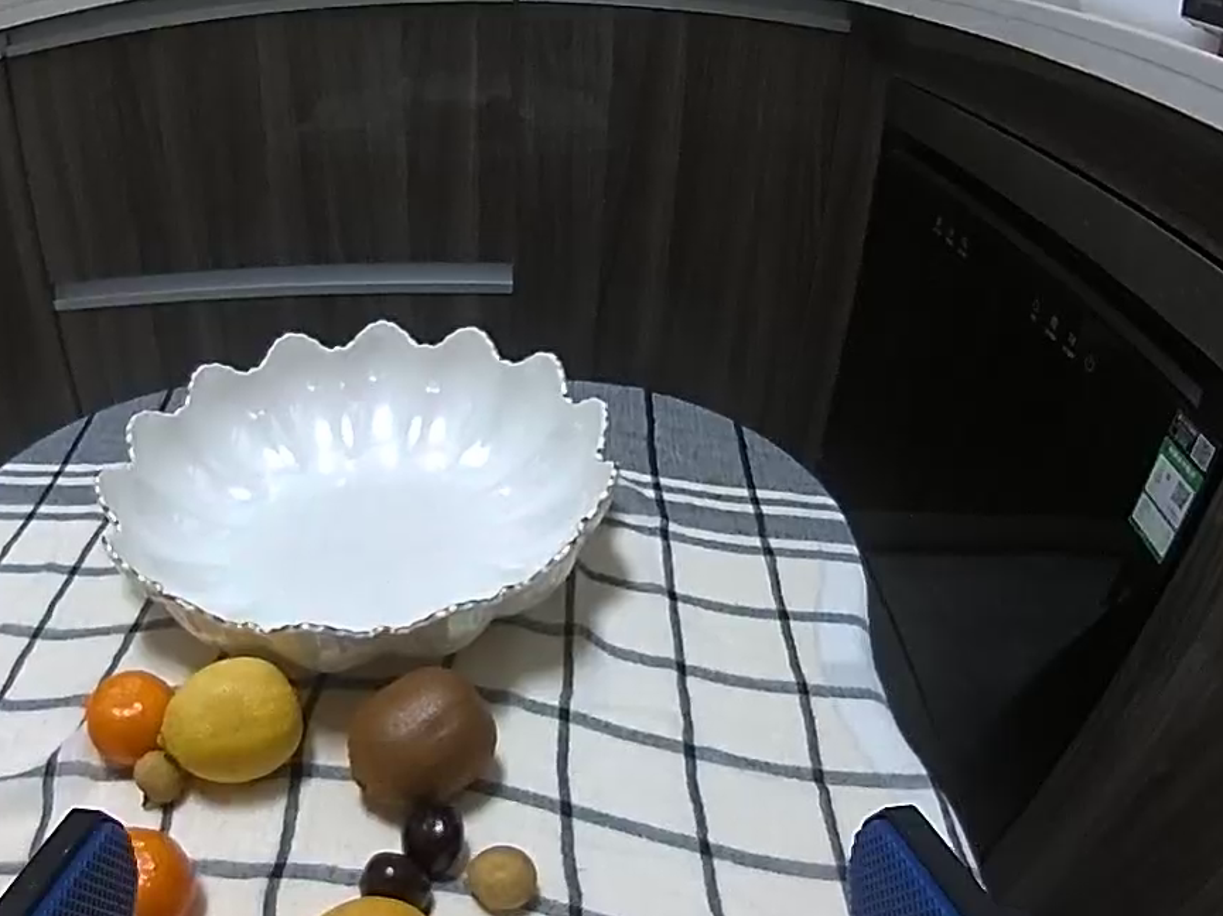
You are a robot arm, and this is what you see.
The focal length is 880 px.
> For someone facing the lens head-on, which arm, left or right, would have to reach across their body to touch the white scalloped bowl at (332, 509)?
Left.
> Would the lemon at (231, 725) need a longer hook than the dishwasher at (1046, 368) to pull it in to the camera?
No.
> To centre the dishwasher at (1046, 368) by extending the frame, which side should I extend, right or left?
Right.
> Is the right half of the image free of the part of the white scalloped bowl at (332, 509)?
Yes.
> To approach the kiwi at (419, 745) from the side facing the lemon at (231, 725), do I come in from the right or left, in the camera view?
Left.
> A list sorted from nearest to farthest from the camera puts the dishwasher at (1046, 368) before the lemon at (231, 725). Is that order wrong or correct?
Wrong.
